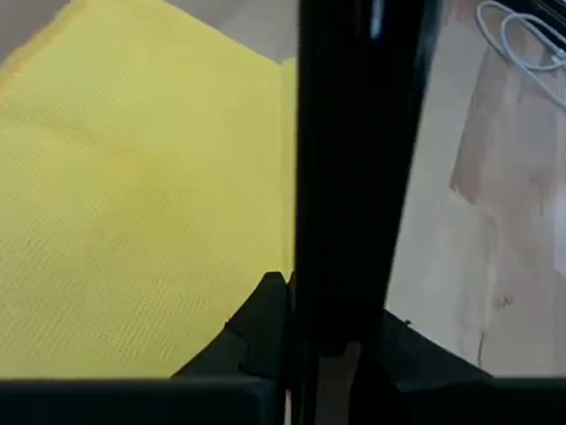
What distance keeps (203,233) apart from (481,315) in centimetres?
17.7

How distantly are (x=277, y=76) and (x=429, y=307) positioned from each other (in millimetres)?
173

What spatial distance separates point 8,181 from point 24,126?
0.030 m

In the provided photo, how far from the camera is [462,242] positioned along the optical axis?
0.285 meters

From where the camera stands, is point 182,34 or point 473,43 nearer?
point 182,34

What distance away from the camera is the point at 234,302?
0.189m

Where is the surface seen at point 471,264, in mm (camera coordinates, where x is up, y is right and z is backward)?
(-34, 122, -277)

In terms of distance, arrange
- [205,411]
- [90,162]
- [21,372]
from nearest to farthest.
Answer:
1. [205,411]
2. [21,372]
3. [90,162]

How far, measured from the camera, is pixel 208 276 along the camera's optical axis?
0.623 ft

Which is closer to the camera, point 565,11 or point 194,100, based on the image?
point 194,100

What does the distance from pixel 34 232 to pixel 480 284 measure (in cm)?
25.2

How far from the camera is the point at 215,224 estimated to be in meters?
0.205

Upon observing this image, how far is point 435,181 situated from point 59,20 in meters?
0.258

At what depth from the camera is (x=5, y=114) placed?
0.186 metres

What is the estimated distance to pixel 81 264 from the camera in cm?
16.8

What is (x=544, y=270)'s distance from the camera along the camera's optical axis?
0.309 meters

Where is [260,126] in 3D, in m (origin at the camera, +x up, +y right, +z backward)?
(0.051, -0.014, -0.253)

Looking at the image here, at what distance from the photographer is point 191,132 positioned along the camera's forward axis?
228mm

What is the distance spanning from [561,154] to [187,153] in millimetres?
363

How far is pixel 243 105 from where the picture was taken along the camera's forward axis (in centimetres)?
25.5

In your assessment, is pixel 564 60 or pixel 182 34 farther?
pixel 564 60

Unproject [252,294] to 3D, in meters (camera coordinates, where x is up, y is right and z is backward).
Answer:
(-0.018, -0.007, -0.091)

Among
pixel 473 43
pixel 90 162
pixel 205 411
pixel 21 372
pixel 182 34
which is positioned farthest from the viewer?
pixel 473 43
